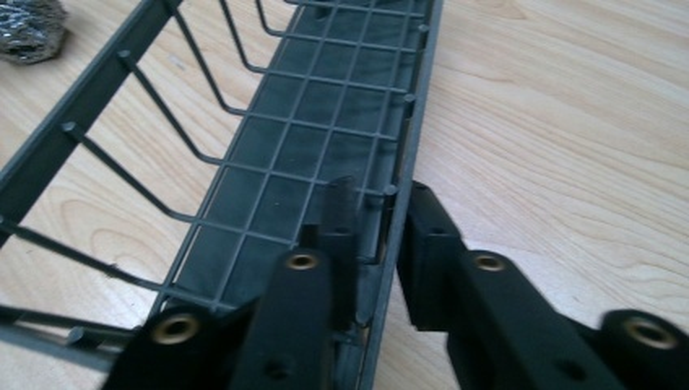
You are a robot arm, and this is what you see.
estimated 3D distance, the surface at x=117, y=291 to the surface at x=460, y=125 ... 202 millimeters.
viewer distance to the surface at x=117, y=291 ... 170 millimeters.
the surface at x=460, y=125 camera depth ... 207 millimeters.
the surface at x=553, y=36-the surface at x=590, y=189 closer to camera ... The surface at x=590, y=189.
